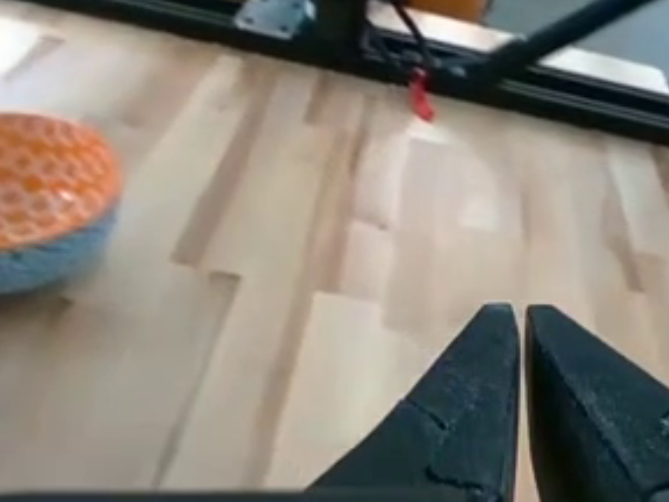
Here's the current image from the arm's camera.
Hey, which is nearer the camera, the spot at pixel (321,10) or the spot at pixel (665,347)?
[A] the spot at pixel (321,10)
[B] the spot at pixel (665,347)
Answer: B
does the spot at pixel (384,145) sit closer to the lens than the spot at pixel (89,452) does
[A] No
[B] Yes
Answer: A
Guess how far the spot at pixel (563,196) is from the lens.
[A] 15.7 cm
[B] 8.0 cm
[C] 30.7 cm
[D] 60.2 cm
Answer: D
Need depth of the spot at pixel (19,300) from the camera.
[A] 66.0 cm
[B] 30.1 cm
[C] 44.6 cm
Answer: C
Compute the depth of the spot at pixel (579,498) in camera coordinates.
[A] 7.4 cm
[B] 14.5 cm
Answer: A
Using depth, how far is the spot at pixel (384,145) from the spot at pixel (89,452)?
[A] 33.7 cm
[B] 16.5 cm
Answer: A
